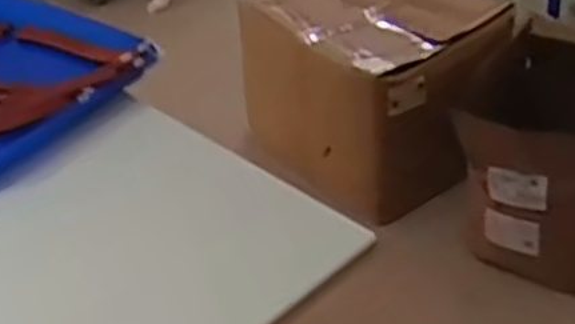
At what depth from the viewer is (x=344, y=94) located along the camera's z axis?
62.46 inches

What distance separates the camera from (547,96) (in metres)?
1.563

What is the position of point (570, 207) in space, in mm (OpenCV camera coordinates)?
(452, 73, 1430)

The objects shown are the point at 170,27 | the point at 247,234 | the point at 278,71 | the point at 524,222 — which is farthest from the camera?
the point at 170,27

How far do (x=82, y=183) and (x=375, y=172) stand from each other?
94.1 centimetres

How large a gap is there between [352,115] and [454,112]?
0.199m

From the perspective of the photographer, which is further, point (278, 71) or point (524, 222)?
point (278, 71)

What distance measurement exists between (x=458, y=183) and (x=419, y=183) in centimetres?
7.3

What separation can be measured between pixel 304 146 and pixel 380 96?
234 millimetres

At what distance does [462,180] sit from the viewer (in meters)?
1.533

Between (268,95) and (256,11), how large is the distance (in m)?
0.165

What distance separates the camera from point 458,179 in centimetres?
153.5

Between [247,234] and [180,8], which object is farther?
[180,8]

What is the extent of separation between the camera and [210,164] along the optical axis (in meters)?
0.741

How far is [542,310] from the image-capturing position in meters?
1.520

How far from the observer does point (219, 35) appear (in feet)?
8.382

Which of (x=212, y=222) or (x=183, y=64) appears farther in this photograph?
(x=183, y=64)

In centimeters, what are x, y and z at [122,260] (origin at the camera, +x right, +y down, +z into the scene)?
(-13.3, 7.9, 70.3)

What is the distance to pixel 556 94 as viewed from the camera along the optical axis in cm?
155.6

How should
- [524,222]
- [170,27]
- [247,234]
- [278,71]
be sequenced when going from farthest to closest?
[170,27]
[278,71]
[524,222]
[247,234]

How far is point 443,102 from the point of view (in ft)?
5.013

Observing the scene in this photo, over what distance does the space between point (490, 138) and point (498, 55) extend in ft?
0.544

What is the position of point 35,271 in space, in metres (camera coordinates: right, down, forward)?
(-0.200, 0.087, 0.692)
